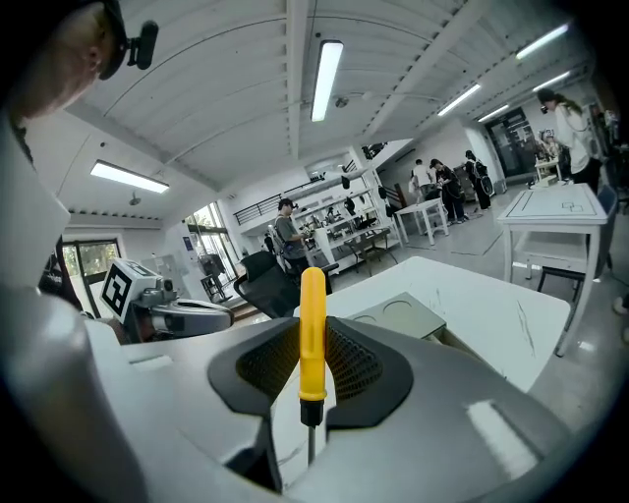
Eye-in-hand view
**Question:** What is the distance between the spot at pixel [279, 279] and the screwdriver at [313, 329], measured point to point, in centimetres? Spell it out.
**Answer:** One hundred sixteen centimetres

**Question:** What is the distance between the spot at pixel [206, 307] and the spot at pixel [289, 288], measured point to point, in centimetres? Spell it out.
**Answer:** One hundred eight centimetres

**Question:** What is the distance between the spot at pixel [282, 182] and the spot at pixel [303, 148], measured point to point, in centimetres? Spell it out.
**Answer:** One hundred ninety-five centimetres

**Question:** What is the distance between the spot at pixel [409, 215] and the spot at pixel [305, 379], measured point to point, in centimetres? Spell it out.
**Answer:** Five hundred seventy-three centimetres

